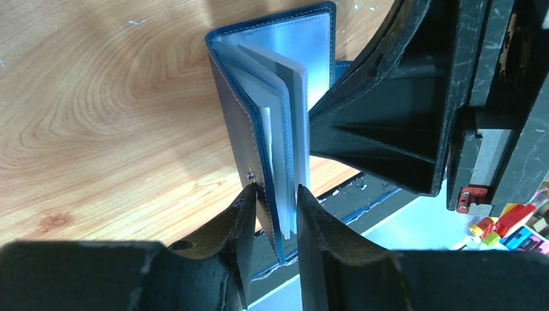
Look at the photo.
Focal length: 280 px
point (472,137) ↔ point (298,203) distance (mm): 69
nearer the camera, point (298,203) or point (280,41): point (298,203)
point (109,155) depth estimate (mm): 157
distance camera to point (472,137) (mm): 82
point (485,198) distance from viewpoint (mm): 100
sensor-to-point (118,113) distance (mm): 147
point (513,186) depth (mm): 88
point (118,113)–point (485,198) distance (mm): 170
